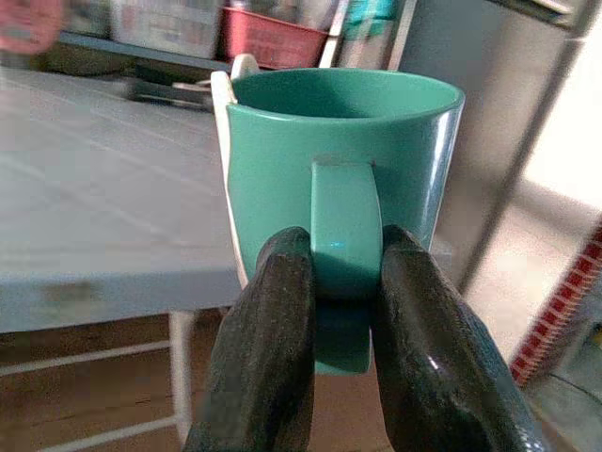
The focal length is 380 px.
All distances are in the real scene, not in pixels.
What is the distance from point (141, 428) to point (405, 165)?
99.4 cm

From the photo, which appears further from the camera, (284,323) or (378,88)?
(378,88)

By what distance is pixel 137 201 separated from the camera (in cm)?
37.0

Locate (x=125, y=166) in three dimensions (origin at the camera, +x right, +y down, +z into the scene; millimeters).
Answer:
(-205, -64, 441)

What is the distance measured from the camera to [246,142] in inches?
4.29

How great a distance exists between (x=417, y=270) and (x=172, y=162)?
459mm

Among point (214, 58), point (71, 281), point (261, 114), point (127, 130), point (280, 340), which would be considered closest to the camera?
point (280, 340)

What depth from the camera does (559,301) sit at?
3.907 ft

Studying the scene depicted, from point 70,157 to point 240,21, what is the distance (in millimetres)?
639

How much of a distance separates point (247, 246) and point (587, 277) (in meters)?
1.312

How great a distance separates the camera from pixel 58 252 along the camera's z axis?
0.914 feet

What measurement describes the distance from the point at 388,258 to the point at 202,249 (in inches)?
10.37

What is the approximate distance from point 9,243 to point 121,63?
0.775 m

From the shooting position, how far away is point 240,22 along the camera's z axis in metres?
0.914

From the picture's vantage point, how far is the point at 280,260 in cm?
7.3

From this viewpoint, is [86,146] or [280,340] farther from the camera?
[86,146]

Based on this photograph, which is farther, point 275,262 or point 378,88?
point 378,88

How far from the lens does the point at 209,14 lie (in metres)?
0.889

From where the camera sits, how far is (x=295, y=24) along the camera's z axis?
1016mm

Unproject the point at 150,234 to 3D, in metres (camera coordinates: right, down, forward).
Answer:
(-0.129, 0.011, 0.321)

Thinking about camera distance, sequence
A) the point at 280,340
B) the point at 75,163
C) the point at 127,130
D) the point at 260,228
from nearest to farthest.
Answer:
the point at 280,340 → the point at 260,228 → the point at 75,163 → the point at 127,130

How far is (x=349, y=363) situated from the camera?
0.087m

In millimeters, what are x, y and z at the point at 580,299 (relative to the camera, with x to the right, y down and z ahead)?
(830, 234, 1147)
